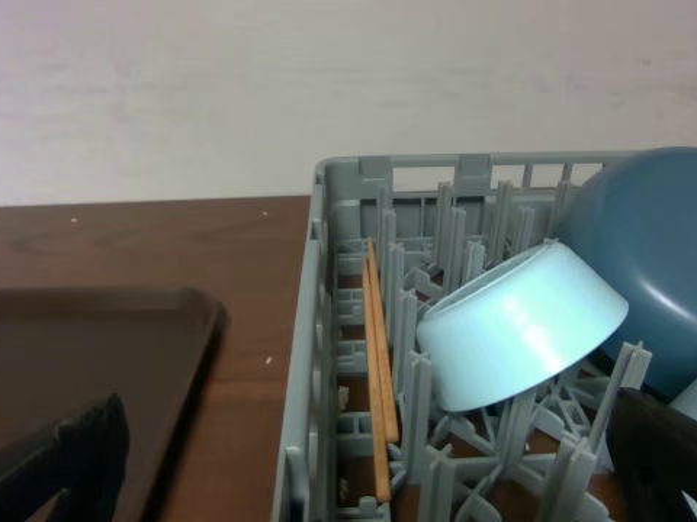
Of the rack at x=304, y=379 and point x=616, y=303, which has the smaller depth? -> The rack at x=304, y=379.
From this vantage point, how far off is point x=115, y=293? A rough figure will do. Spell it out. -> Four hundred twenty-seven millimetres.
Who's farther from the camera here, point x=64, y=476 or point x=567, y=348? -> Point x=567, y=348.
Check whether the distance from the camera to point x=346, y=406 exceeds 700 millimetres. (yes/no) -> No.
